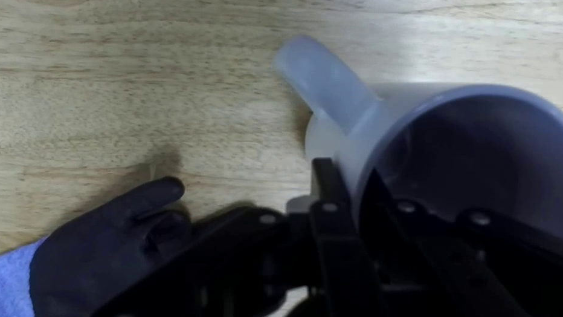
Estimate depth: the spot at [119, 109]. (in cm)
27.6 centimeters.
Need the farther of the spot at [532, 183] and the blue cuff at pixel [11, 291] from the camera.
The blue cuff at pixel [11, 291].
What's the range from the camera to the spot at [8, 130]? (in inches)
10.9 inches.
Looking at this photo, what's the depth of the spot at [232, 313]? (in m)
0.111 meters.
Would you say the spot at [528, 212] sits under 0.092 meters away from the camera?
No.
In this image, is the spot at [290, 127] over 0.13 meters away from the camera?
Yes.
